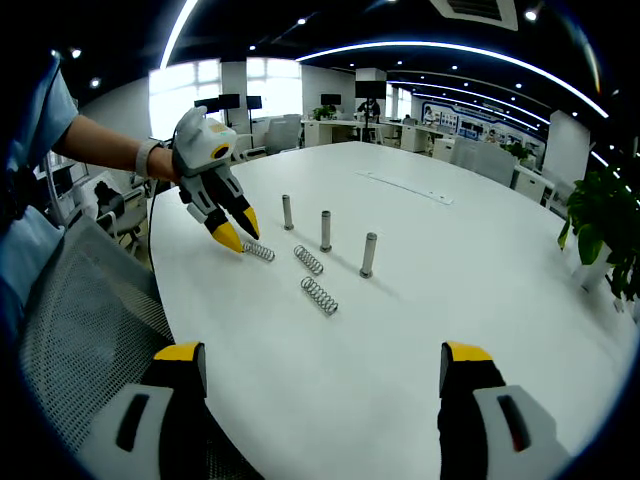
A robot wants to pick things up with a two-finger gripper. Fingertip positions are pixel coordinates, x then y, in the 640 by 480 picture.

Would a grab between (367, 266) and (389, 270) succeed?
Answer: No

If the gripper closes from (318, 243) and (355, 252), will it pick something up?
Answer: No

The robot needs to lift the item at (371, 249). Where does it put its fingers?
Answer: [[349, 250], [388, 262]]

